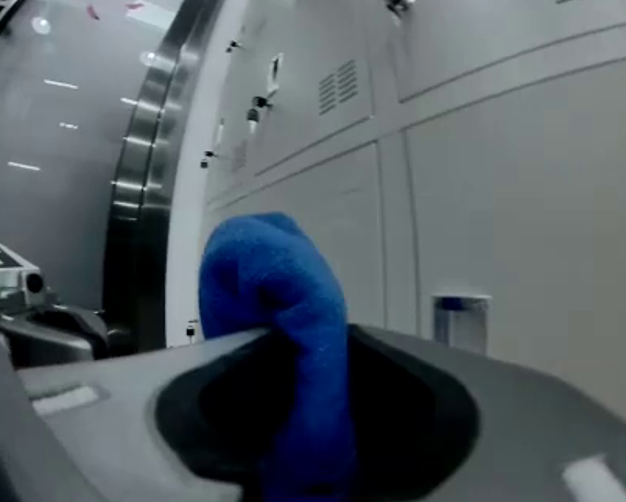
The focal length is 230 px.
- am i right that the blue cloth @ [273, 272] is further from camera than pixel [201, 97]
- no
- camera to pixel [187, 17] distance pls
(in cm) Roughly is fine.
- Around 71 cm.
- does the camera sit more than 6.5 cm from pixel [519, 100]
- yes
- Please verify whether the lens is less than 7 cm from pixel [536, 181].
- no
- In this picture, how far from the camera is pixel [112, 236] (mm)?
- Pixel [112, 236] sits about 640 mm away.
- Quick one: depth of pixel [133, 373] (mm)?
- Looks like 51 mm.
